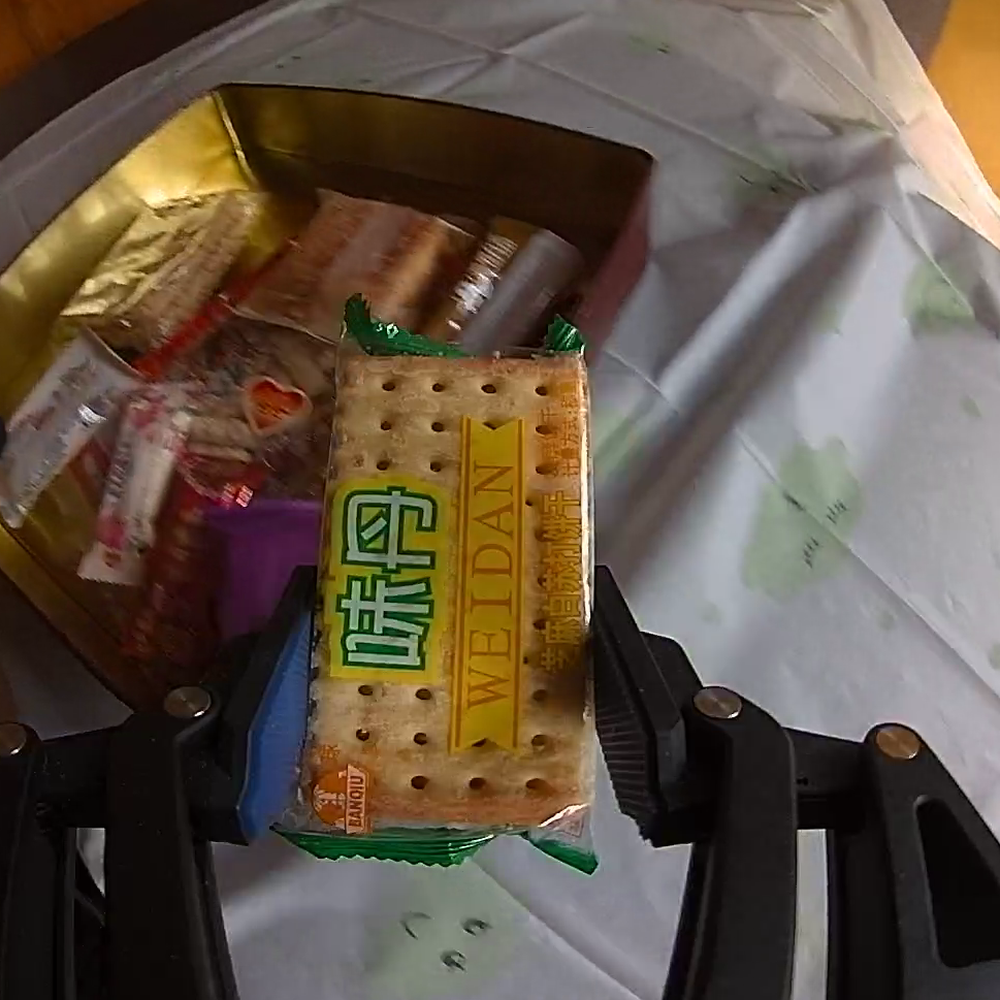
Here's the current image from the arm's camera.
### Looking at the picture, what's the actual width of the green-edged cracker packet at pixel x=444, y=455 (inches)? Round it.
About 2 in

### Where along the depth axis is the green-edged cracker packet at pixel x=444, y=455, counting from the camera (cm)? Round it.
About 11 cm

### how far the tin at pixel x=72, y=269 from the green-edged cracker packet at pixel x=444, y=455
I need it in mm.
About 301 mm

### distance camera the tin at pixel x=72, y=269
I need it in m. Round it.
About 0.31 m

